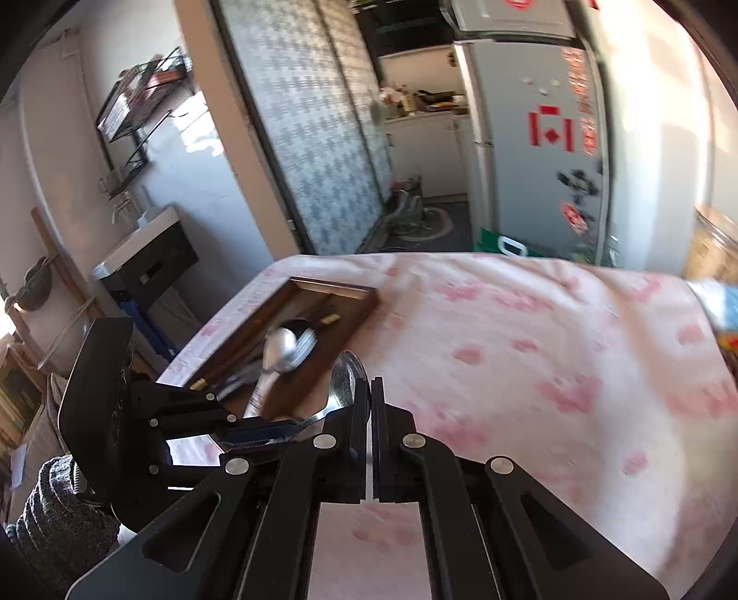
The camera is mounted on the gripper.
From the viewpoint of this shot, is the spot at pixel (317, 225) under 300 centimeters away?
Yes.
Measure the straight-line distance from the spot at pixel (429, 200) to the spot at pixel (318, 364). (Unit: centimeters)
206 centimeters.
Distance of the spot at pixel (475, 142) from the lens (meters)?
0.65 meters.
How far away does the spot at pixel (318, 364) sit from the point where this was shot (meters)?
0.31 meters.
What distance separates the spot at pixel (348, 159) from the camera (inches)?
54 inches.
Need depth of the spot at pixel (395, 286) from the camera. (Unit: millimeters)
415 millimeters.
